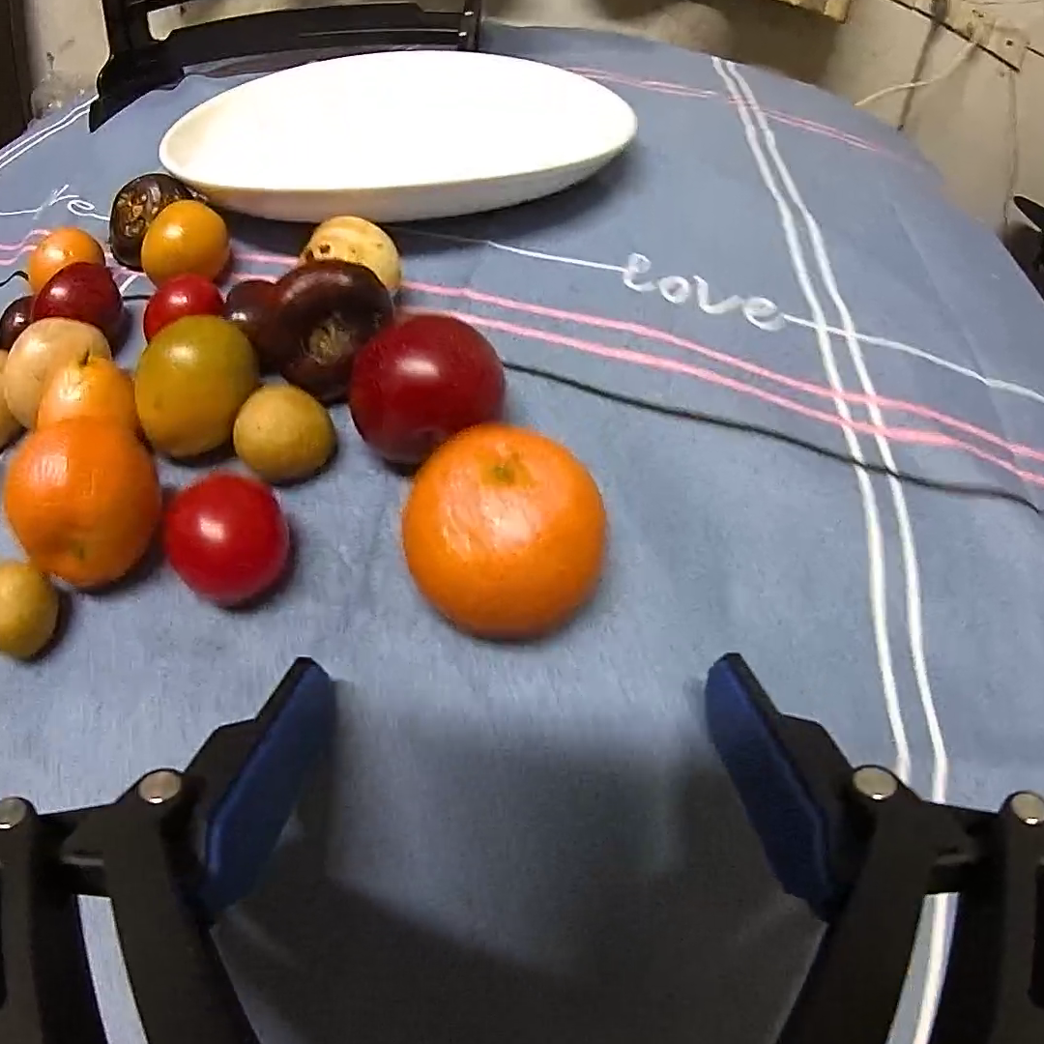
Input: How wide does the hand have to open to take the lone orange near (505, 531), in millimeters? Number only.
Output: 43
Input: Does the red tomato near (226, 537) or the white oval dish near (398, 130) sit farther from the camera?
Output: white oval dish
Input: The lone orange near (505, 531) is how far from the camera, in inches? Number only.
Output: 4.6
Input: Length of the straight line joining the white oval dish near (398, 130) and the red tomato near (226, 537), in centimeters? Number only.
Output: 28.5
